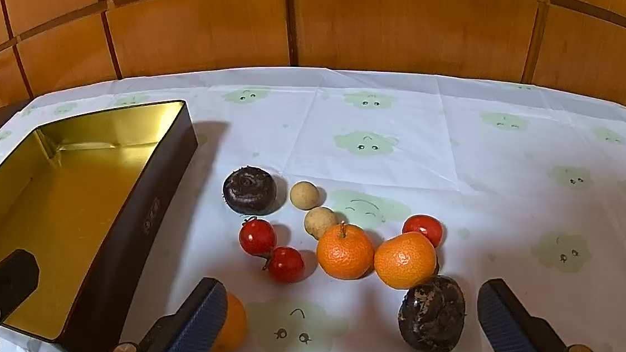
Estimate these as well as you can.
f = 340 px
For the cherry tomato at x=428, y=225 to be kept by the crop, which half of the frame should be trimmed off, right or left?
left
If the goal is to get the gold tin tray at x=81, y=195 nearer the photo's vertical midline, should I tap its left or right side?
left
Is the part of the gold tin tray at x=81, y=195 lost if only the left half of the frame is kept?
no
In top-left-origin pixel coordinates, would checking whether the y of the dark wrinkled fruit at x=431, y=313 is below the y of the cherry tomato at x=428, y=225 numerically return true?
no
